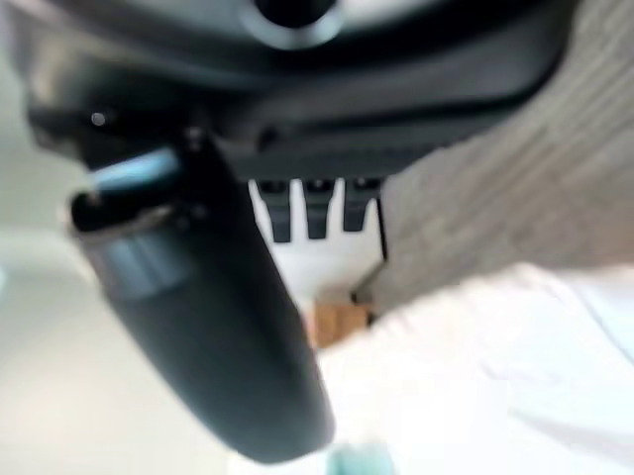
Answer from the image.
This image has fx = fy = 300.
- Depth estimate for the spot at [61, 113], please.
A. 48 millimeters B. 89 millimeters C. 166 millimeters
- A
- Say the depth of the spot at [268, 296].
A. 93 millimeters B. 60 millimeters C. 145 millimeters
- B
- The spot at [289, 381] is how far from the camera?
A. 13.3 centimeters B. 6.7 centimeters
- B
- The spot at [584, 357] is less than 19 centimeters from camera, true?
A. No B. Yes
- A
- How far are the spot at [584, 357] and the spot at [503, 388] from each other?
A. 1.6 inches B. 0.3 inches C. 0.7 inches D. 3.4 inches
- D
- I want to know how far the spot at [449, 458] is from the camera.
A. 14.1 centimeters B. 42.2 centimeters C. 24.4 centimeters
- B
